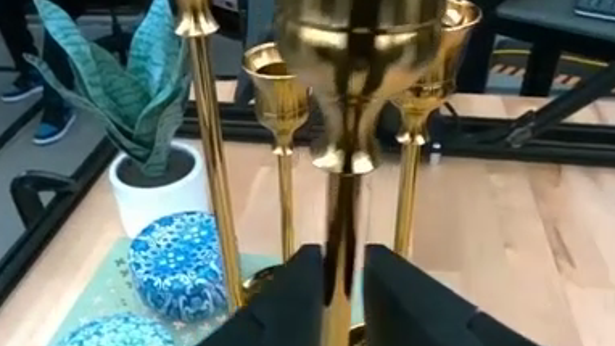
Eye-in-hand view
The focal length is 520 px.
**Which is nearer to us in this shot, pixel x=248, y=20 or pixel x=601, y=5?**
pixel x=248, y=20

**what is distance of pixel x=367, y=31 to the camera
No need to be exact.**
about 0.08 m

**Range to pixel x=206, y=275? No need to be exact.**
about 0.29 m

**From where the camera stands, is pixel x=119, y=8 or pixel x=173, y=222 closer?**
pixel x=173, y=222

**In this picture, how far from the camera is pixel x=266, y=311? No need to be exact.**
about 0.07 m

